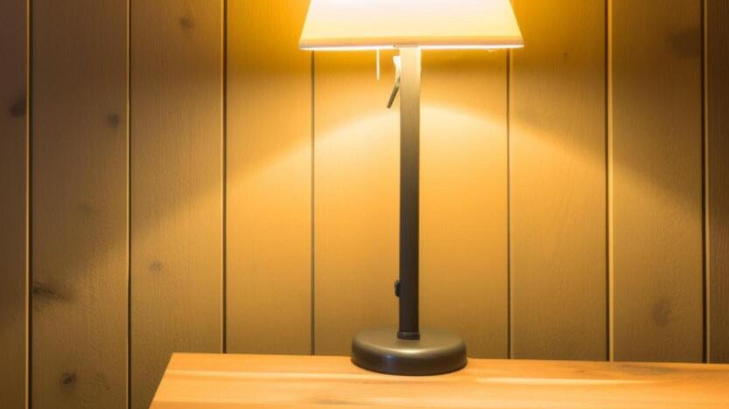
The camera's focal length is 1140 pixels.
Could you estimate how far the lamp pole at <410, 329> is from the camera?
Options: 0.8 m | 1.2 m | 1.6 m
1.2 m
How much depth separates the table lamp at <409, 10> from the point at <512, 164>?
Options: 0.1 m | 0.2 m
0.2 m
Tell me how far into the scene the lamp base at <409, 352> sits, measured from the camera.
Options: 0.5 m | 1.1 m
1.1 m
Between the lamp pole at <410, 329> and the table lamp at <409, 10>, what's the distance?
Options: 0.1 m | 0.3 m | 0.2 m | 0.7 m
0.3 m
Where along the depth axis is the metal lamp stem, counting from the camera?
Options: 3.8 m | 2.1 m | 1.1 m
1.1 m
